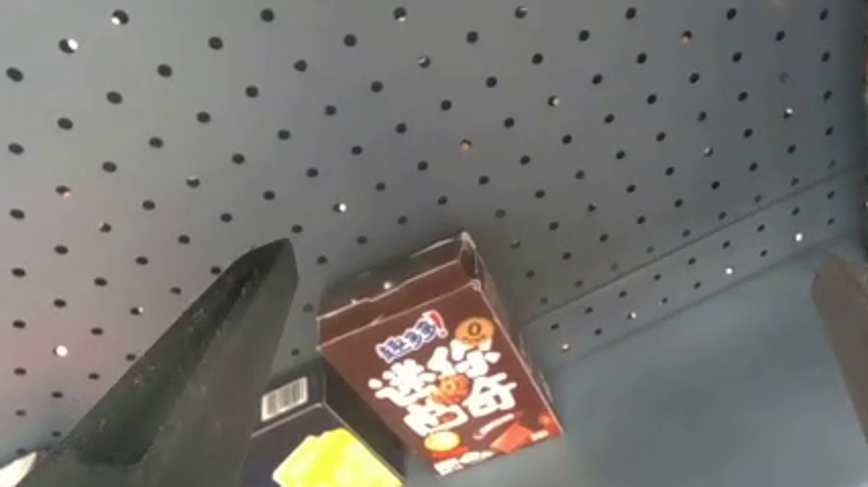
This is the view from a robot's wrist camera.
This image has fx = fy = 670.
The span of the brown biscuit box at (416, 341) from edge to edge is 9 cm.
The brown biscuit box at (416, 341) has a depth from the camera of 36 cm.
